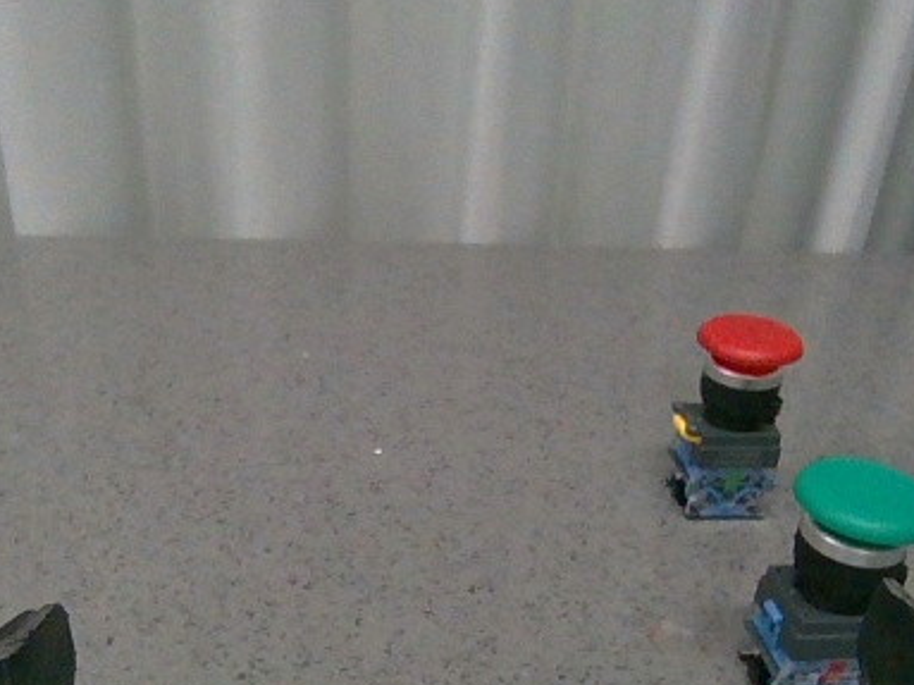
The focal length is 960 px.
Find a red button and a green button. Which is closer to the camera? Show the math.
Red button: pixel (748, 342), depth: about 35.2 cm
Green button: pixel (857, 497), depth: about 26.2 cm
Comparison: 26.2 < 35.2
Answer: green button
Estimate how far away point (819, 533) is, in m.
0.265
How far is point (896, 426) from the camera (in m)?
0.449
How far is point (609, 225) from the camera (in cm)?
68.8
